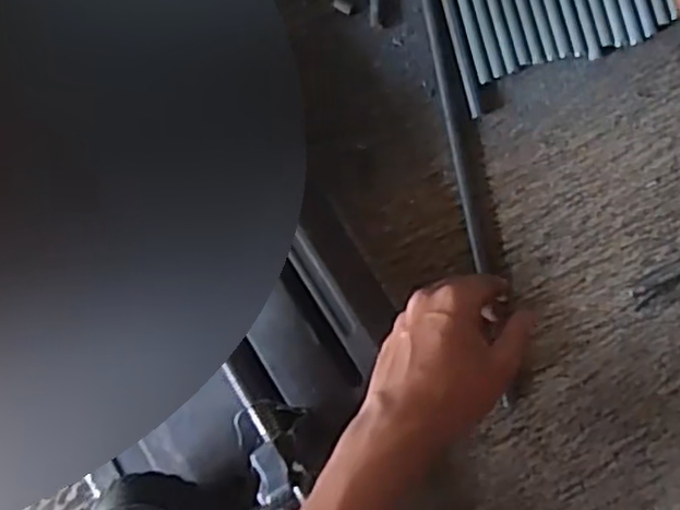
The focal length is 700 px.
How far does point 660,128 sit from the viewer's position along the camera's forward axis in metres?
0.550

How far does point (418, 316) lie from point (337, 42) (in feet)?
1.001

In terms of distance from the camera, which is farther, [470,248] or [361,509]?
[470,248]

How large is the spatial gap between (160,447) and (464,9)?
0.434 m

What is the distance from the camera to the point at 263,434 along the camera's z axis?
0.532m

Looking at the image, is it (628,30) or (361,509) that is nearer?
(361,509)

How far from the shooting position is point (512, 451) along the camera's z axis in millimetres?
585

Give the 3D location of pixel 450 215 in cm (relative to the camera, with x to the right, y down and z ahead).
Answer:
(9.7, -3.4, 59.8)

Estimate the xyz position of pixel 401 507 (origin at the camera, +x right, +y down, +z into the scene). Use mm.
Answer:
(55, 208, 610)

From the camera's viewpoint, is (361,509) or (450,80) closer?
(361,509)

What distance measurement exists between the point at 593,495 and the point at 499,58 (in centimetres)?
37.1

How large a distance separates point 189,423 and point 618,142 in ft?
1.354

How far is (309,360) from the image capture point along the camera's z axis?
0.566m

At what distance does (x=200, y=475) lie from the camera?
0.582m

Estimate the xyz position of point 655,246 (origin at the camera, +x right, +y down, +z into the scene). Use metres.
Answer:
(0.263, -0.007, 0.553)

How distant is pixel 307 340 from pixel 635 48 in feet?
1.189

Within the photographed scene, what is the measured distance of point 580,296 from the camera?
571mm

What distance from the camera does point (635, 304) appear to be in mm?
558

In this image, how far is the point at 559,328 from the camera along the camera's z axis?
0.574 m

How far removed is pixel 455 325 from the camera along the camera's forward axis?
15.86 inches

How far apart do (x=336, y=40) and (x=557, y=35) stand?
0.194 meters
